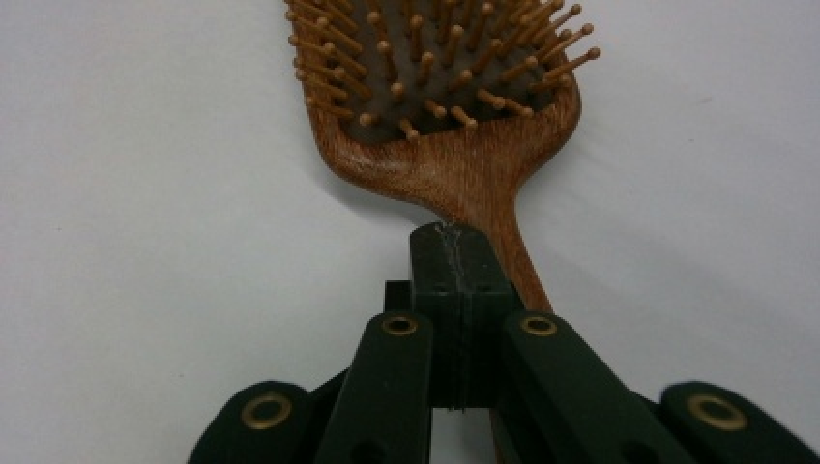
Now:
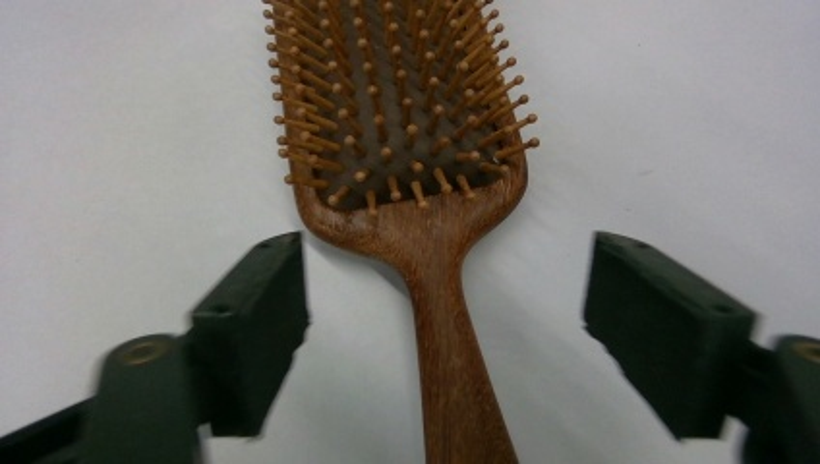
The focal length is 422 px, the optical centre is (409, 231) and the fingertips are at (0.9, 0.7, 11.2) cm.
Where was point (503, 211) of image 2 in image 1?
[558, 140]
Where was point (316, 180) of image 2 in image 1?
[339, 108]
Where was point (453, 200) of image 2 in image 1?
[500, 128]
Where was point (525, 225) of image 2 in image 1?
[577, 163]
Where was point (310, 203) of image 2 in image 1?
[333, 138]
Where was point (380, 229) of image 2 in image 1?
[417, 163]
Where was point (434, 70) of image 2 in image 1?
out of view
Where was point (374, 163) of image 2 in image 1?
[407, 86]
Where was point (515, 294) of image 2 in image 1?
[575, 238]
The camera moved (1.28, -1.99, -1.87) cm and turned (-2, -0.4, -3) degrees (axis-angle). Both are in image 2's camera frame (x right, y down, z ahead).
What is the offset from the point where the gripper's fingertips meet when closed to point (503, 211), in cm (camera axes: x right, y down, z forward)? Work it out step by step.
Match in image 1: (558, 140)
Lens distortion: small
Without the rotation = (558, 140) rotated by (2, 0.4, 3) degrees = (568, 132)
Disparity in y = 132 - 211 = -79 px
Pixels from centre = 132 - 231 = -99 px
Depth = (focal length · move down - pixels from centre · move ahead) / disparity = (422 · (-1.99) - (-99) · (-1.87)) / (-79) = (-839.78 - 185.13) / (-79) = -1024.91 / (-79) = 13.0 cm
Right of the camera = (x - centre x) · depth / focal length = (503 - 409) · 13.0 / 422 = 2.9 cm
Down from the camera = (y - centre y) · depth / focal length = (211 - 231) · 13.0 / 422 = -0.6 cm
Offset = (right, down, depth) - fingertips = (2.9, -0.6, 13.0) - (0.9, 0.7, 11.2) = (2.0, -1.3, 1.8) cm
Is that point where the fingertips would close? no
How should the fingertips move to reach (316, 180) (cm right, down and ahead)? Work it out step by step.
Match in image 1: (339, 108)
Lens distortion: small
Without the rotation = (339, 108) rotated by (2, 0.4, 3) degrees = (348, 89)
Disparity in y = 89 - 180 = -91 px
Pixels from centre = 89 - 231 = -142 px
Depth = (focal length · move down - pixels from centre · move ahead) / disparity = (422 · (-1.99) - (-142) · (-1.87)) / (-91) = (-839.78 - 265.54) / (-91) = -1105.32 / (-91) = 12.1 cm
Right of the camera = (x - centre x) · depth / focal length = (316 - 409) · 12.1 / 422 = -2.7 cm
Down from the camera = (y - centre y) · depth / focal length = (180 - 231) · 12.1 / 422 = -1.5 cm
Offset = (right, down, depth) - fingertips = (-2.7, -1.5, 12.1) - (0.9, 0.7, 11.2) = (-3.6, -2.2, 0.9) cm
Is that point where the fingertips would close? no
